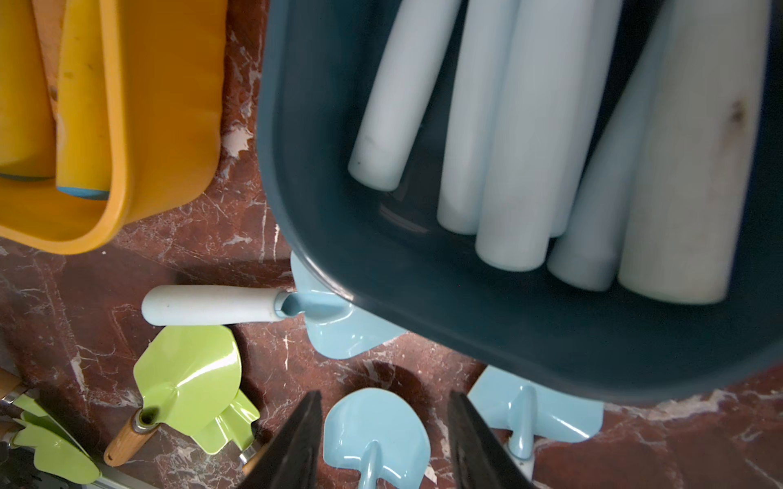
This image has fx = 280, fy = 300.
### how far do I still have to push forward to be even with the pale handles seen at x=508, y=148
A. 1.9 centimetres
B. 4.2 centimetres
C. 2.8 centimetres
B

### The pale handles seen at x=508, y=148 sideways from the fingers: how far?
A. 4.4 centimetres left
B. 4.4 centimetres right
B

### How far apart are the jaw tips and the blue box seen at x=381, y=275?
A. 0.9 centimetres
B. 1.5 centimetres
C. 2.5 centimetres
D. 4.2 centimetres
D

